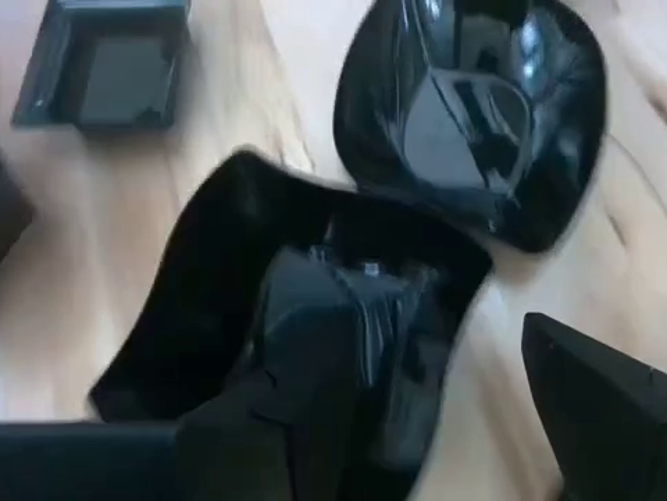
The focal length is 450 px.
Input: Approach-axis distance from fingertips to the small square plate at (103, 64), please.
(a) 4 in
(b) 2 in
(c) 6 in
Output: a
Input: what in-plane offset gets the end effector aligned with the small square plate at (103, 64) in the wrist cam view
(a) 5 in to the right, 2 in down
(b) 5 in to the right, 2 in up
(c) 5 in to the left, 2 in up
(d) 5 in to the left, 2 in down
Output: c
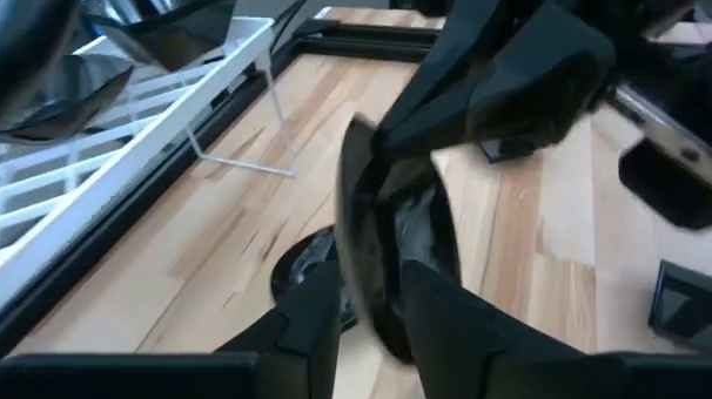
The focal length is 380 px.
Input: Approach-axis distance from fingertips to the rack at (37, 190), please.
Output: 4 in
